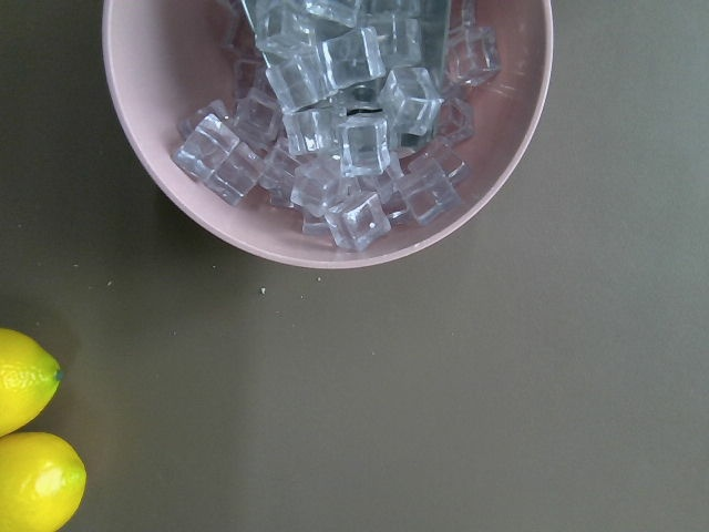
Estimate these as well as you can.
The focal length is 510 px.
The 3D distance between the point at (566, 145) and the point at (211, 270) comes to 24.7 cm.
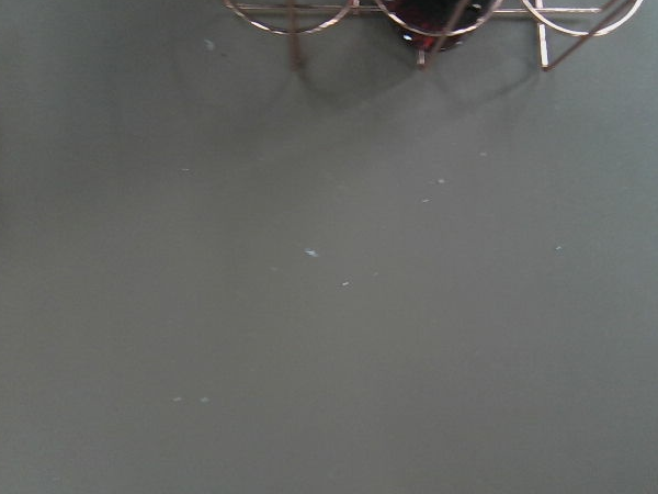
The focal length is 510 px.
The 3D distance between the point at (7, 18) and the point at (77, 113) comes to 8.0 cm.
